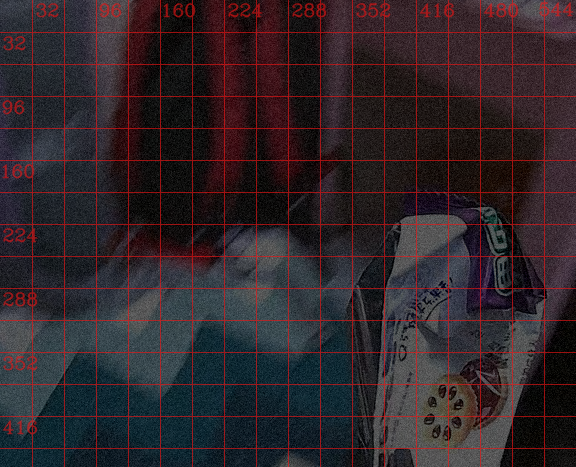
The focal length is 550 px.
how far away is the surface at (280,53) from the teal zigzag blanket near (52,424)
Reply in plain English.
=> Best guess: 0.502m.
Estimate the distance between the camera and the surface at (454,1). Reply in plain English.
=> Approximately 0.529m.
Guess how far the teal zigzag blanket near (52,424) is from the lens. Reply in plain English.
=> Its depth is about 0.465m.
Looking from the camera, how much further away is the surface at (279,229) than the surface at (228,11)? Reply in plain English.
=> By about 0.111m.
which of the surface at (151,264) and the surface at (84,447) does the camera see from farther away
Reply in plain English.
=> Probably the surface at (151,264).
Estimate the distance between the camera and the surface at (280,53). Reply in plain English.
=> I'd estimate 0.680m.
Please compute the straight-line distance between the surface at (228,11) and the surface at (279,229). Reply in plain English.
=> I get 0.301m.
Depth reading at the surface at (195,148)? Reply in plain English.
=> Its depth is about 0.664m.
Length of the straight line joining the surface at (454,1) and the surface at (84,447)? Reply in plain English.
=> That's roughly 0.567m.
